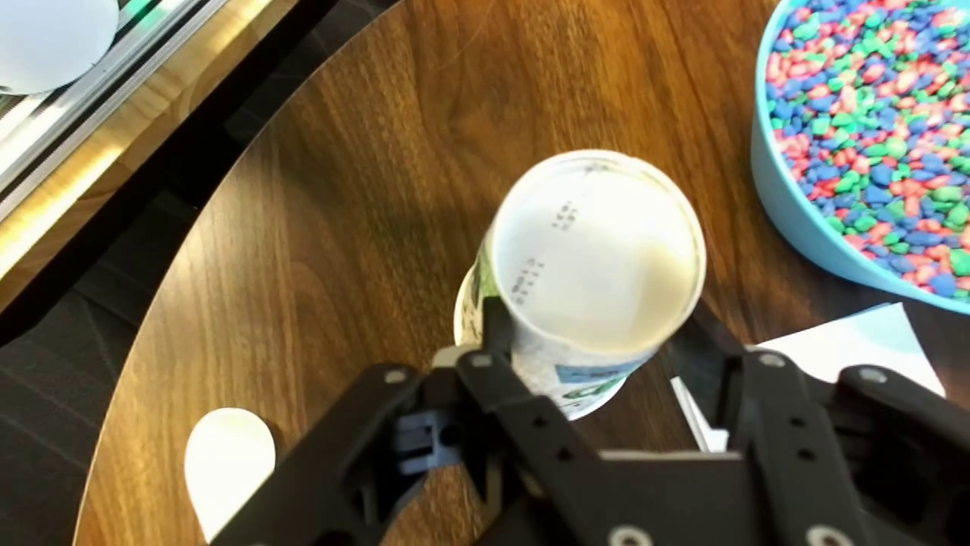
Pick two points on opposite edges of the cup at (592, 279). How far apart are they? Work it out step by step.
Physical size ≈ 5.8 cm
Edges: (496, 214), (671, 333)
Size in pixels = √((671 − 496)² + (333 − 214)²) = 212 px
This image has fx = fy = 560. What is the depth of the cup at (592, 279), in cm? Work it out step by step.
Distance = focal length × physical size / size in pixels = 560 × 5.8 / 212 = 15.3 cm
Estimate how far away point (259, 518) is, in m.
0.08
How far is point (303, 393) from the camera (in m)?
0.25
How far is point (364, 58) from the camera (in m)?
0.30
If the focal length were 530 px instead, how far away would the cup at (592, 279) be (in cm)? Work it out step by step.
Distance = focal length × physical size / size in pixels = 530 × 5.8 / 212 = 14.5 cm
